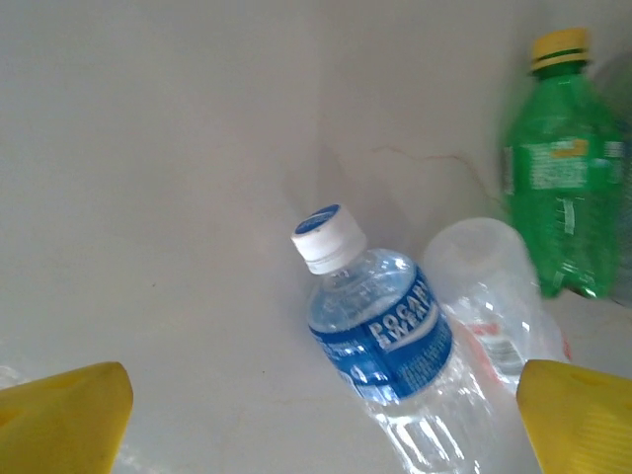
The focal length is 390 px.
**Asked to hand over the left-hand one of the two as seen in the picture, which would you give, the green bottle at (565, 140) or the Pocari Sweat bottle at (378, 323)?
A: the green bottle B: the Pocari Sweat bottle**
B

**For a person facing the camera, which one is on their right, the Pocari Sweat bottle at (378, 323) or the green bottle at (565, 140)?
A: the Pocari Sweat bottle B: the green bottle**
A

